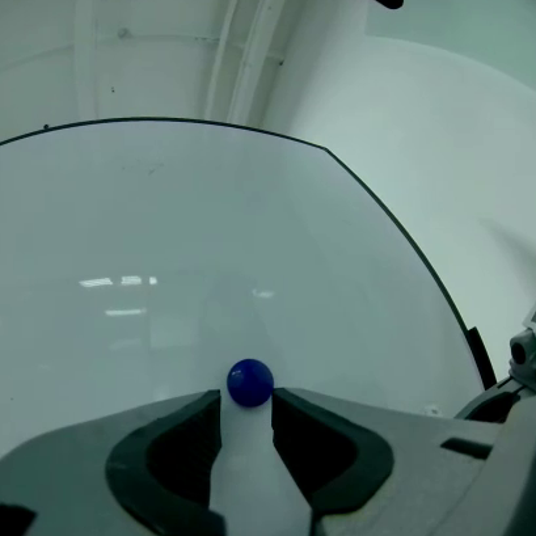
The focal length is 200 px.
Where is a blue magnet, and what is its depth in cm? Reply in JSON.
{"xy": [250, 384], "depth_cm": 11.2}
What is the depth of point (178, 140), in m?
0.282
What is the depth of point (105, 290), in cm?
12.9
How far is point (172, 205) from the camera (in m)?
0.191
